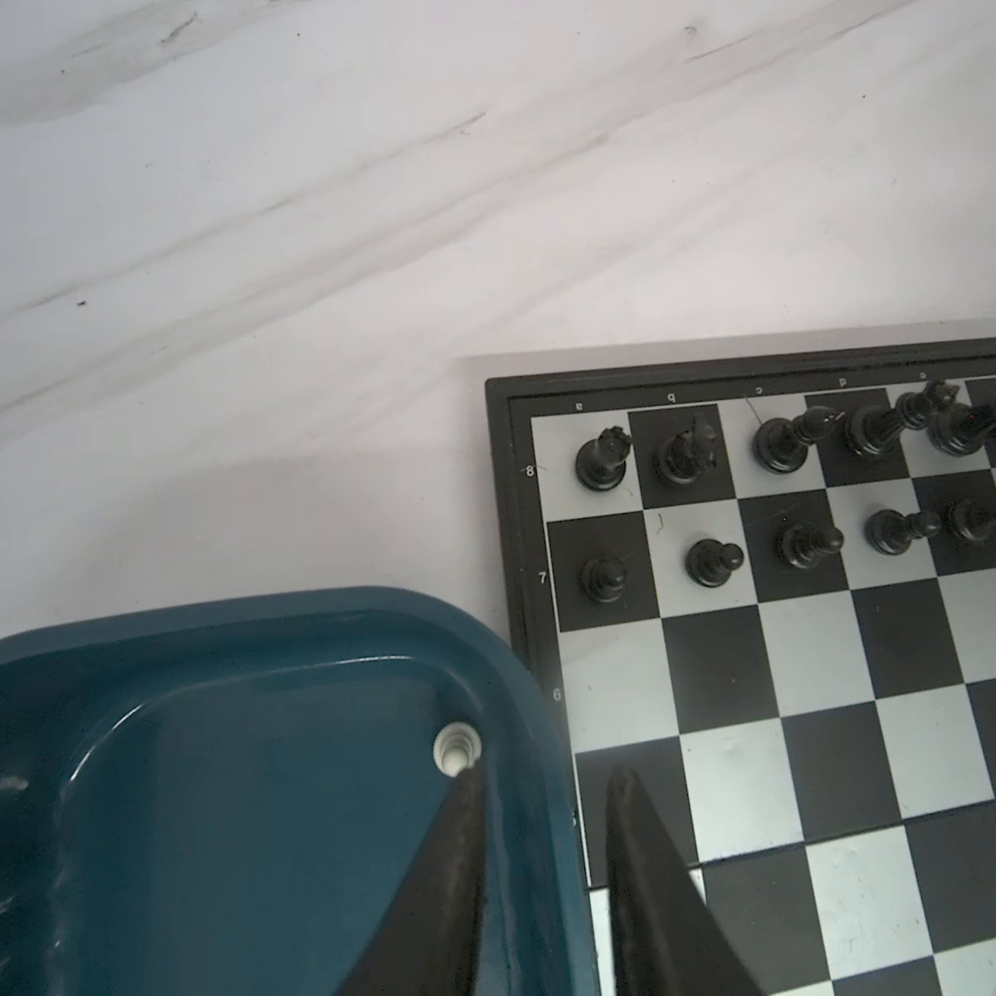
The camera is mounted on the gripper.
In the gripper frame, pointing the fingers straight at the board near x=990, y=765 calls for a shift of 155 mm right and 81 mm down.
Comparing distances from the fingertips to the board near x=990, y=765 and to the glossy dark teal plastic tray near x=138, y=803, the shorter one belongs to the glossy dark teal plastic tray.
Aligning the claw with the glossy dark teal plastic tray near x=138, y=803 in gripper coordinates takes 128 mm left and 76 mm down.
